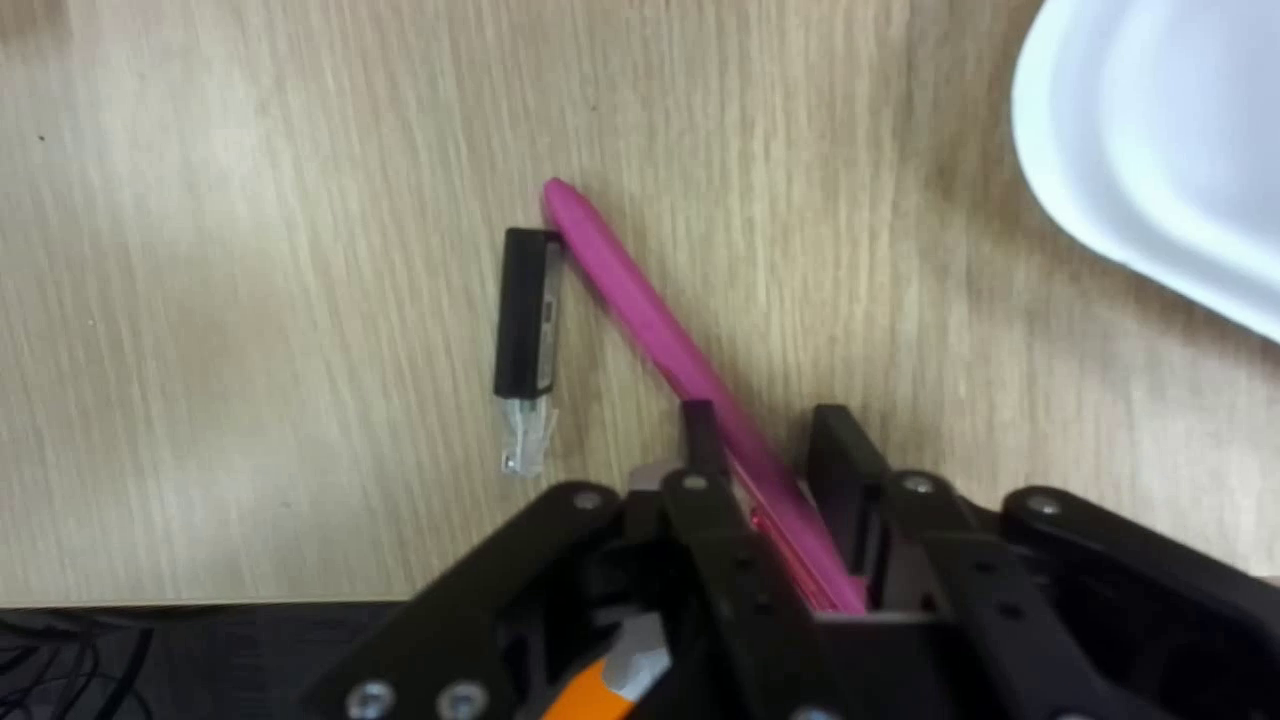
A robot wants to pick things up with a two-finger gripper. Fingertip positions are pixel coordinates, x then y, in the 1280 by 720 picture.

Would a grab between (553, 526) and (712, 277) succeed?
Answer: Yes

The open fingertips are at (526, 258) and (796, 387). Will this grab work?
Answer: No

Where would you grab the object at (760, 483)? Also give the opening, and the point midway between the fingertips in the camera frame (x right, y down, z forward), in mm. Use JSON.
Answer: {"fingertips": [[467, 345], [766, 326]], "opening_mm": 72, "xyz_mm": [-7, -6, 171]}

